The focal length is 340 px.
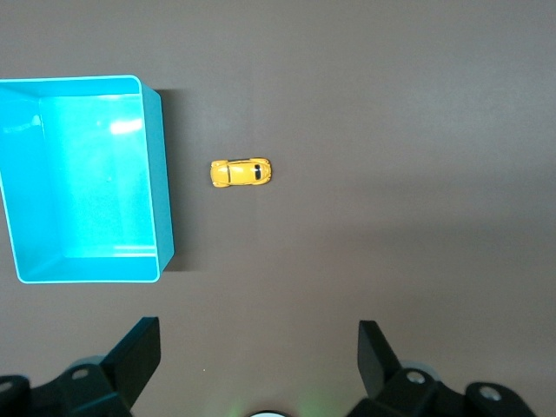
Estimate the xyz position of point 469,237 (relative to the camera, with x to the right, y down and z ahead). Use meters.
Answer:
(0.349, 0.047, 0.619)

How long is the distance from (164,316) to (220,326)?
4.43 inches

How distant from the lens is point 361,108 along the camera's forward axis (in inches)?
22.79

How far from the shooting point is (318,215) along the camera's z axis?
61.9 centimetres

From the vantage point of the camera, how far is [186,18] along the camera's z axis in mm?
558

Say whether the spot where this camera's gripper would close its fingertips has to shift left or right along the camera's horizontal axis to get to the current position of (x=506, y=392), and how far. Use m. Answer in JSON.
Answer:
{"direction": "right", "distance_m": 0.075}

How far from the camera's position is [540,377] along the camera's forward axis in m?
0.672

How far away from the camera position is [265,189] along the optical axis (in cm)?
61.3

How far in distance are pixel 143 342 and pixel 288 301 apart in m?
0.539

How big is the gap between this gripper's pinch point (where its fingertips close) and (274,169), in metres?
0.463

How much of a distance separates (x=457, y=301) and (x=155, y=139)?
62.6 centimetres

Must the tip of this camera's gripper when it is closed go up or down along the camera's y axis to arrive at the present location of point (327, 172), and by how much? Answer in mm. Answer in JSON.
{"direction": "up", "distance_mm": 133}

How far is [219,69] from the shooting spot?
0.574 meters

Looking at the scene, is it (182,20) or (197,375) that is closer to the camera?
(182,20)

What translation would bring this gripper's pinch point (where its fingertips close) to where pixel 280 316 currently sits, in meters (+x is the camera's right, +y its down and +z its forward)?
(0.009, 0.143, 0.497)

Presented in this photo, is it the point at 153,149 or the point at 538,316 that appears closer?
the point at 153,149

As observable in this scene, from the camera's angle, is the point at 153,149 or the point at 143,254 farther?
the point at 143,254

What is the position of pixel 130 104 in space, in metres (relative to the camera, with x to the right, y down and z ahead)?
(-0.264, -0.189, 0.589)

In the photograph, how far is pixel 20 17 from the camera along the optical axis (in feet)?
1.854

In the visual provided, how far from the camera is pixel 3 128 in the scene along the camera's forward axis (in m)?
0.527

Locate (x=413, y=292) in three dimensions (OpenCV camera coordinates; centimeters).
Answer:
(25.6, 15.4, 64.3)

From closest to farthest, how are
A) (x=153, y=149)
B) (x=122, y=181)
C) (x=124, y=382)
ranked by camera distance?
(x=124, y=382)
(x=153, y=149)
(x=122, y=181)

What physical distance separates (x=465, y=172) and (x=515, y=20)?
0.253m

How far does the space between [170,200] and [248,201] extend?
143 mm

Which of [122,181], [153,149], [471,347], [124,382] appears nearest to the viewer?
[124,382]

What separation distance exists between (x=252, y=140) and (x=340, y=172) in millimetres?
166

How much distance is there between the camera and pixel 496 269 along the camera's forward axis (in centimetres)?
63.0
